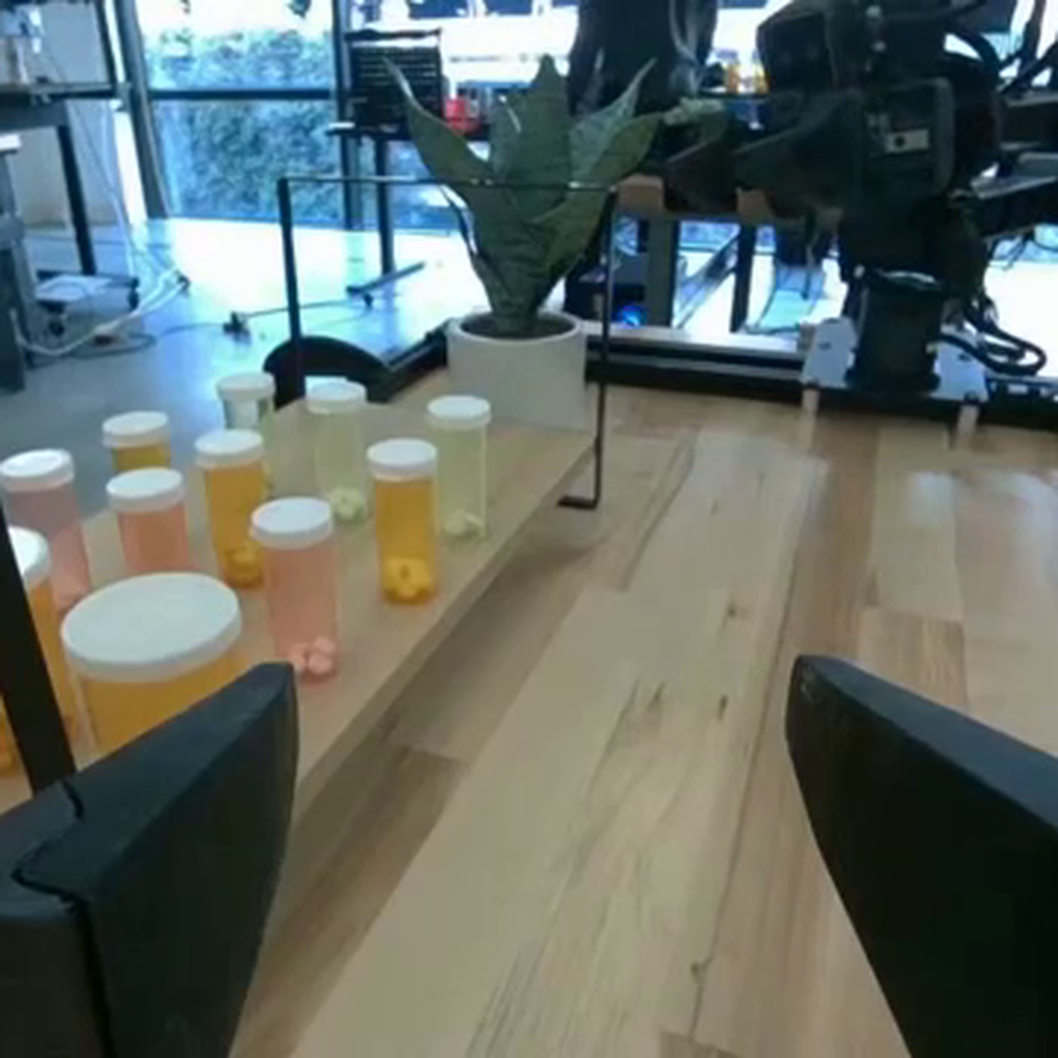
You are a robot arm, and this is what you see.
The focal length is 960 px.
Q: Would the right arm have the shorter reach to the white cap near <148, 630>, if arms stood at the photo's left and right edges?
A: no
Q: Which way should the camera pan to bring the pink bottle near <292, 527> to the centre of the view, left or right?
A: left
